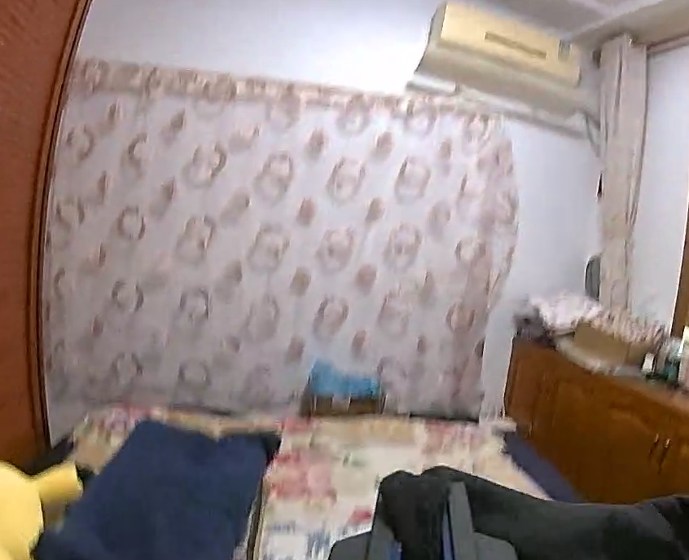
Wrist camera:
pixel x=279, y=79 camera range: 2.2m
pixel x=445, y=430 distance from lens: 1.7m
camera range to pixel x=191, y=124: 2.2m
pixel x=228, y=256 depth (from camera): 2.2m
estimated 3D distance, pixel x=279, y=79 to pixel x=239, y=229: 0.7m
